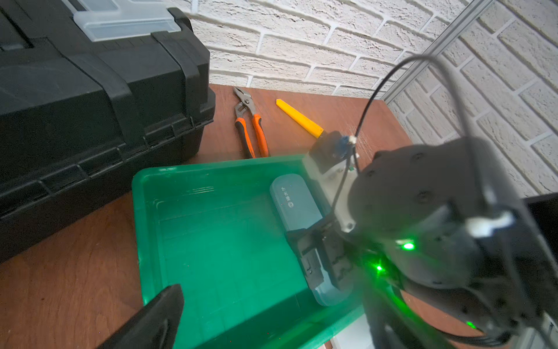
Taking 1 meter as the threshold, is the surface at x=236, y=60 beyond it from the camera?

no

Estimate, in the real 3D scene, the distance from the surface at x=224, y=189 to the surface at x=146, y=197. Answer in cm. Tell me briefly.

The surface at x=146, y=197 lies at a distance from the surface at x=224, y=189 of about 11.4 centimeters.

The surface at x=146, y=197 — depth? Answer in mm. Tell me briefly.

The distance between the lens and the surface at x=146, y=197 is 240 millimeters.

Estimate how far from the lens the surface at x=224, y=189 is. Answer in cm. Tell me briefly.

The camera sees the surface at x=224, y=189 at a depth of 32.8 centimeters.

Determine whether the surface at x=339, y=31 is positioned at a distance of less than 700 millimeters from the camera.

yes

